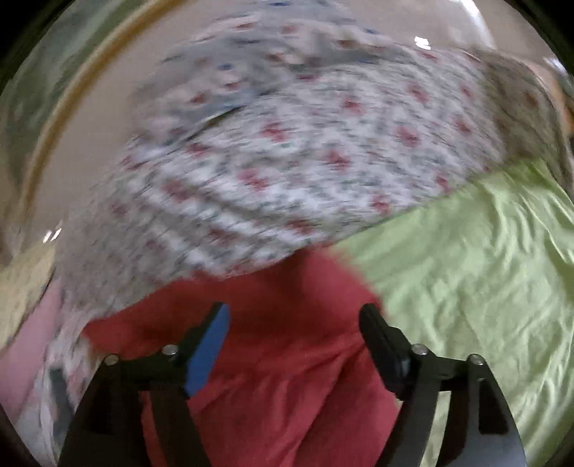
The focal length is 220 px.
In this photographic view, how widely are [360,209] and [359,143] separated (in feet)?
0.383

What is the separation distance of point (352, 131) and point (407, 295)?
27.5cm

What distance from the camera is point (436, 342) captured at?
0.553ft

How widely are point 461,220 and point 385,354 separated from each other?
0.298m

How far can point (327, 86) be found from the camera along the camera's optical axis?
0.317 m

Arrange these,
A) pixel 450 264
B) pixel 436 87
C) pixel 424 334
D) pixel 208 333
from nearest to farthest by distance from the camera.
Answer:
pixel 208 333
pixel 424 334
pixel 450 264
pixel 436 87

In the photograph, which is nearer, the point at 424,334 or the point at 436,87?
the point at 424,334

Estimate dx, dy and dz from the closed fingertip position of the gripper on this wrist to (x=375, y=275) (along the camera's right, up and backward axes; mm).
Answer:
(108, -2, -140)

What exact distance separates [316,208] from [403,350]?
28.0cm

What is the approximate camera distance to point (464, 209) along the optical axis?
0.270 m

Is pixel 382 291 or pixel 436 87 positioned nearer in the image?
pixel 382 291

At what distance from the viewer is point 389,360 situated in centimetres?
7.0

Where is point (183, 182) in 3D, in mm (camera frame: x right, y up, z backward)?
(-181, 106, -329)

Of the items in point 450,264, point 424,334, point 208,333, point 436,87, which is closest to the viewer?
point 208,333

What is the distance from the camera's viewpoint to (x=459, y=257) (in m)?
0.225

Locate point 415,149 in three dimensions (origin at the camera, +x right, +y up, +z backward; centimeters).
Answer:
(22.7, 17.4, -32.8)

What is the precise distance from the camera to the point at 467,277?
0.657ft

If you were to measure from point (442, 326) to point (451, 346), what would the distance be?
2.7cm

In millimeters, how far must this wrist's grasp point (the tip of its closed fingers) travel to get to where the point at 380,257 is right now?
202

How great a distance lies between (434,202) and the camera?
31.9 cm

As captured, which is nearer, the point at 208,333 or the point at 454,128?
the point at 208,333

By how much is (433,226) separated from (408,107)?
23.0 cm

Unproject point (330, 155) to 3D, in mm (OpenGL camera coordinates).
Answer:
(65, 149, -338)

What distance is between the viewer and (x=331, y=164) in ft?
1.104

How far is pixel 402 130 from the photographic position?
0.322 m

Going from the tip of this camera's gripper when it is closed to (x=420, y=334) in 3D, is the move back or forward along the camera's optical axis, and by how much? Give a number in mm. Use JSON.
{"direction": "forward", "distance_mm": 56}

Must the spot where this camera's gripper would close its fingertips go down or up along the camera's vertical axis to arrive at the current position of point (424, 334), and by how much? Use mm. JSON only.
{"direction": "down", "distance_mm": 55}
